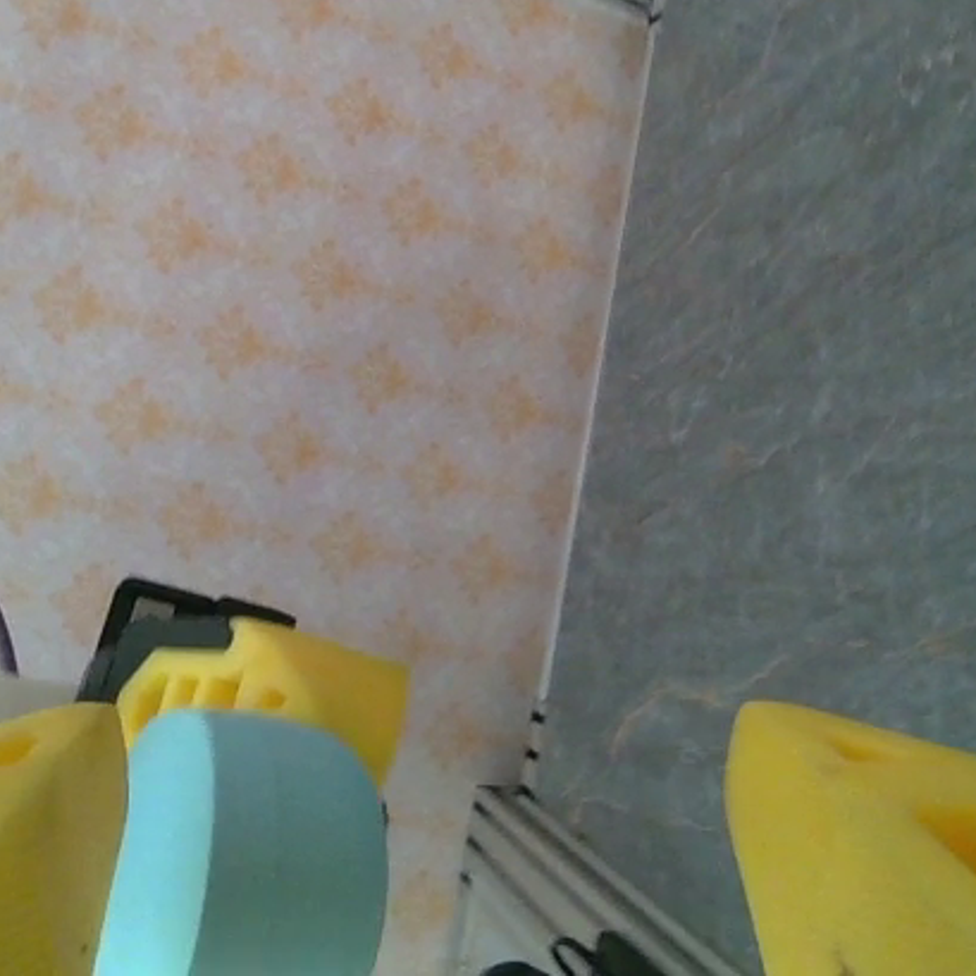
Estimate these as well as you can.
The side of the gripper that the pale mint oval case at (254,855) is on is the left.
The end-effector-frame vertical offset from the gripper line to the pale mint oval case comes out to 1.7 cm down.
